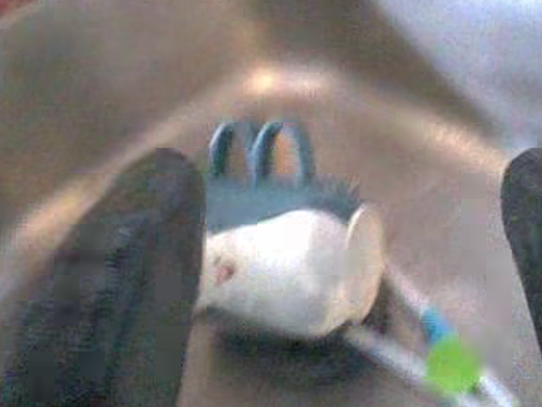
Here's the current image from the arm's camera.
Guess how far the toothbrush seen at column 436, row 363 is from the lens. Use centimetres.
Estimated at 31 cm.

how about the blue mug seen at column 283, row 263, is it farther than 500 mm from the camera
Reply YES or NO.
NO

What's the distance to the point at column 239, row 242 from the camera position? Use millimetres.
Estimated at 298 mm.

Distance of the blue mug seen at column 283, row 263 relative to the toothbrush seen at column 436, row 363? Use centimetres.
approx 9 cm

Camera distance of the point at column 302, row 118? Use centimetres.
I'd say 46 cm.

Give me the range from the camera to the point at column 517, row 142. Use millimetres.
Somewhere near 356 mm.

